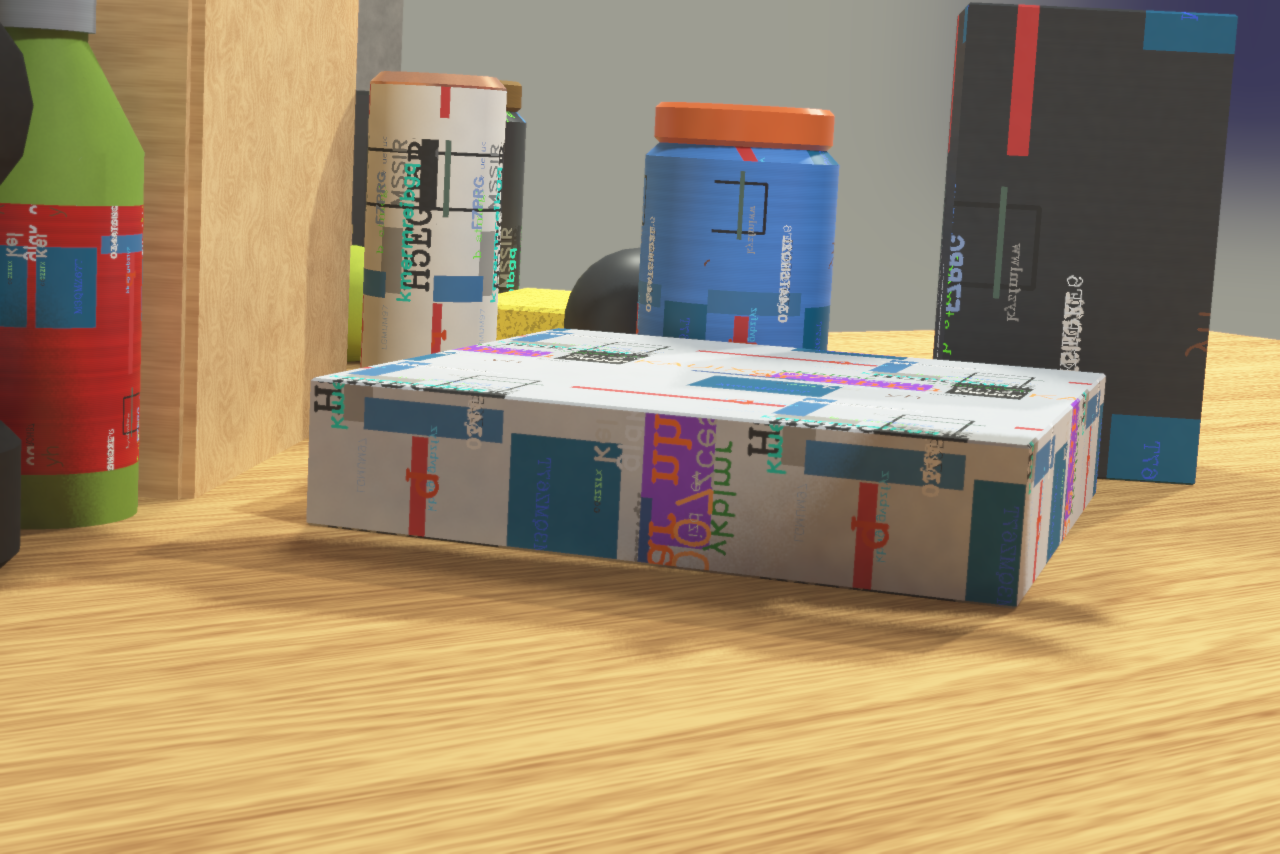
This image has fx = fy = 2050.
Measured point to point, the jar at (738, 225) and pixel (1073, 549) are 0.197 m apart.
Measured point to point, the box at (1090, 211) and the can at (432, 214) are 0.245 m apart.
The scene depth at the jar at (738, 225) is 0.741 m.
